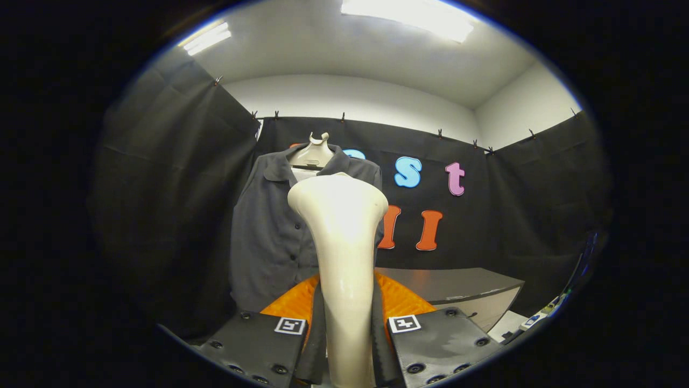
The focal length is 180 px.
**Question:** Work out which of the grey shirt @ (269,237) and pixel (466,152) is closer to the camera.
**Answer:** It looks like the grey shirt @ (269,237) is nearer.

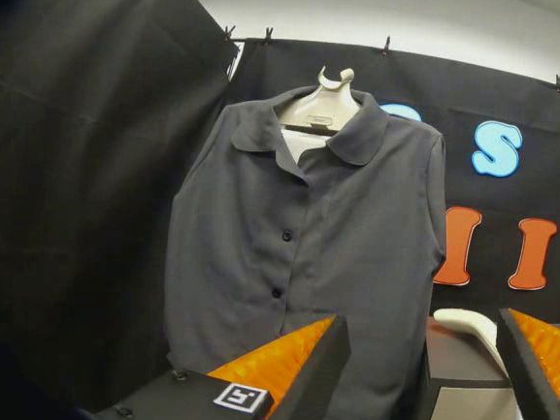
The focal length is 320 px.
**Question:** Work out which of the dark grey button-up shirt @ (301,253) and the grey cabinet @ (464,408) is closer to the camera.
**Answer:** It looks like the grey cabinet is nearer.

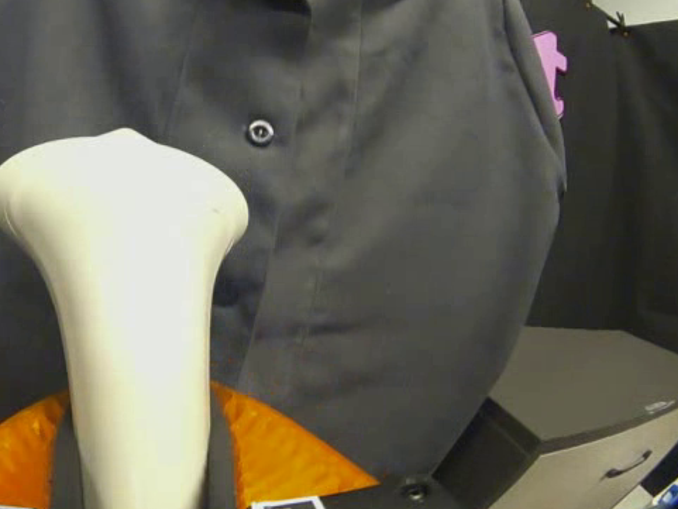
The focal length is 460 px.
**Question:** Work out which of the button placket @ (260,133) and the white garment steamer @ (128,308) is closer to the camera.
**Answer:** It looks like the white garment steamer is nearer.

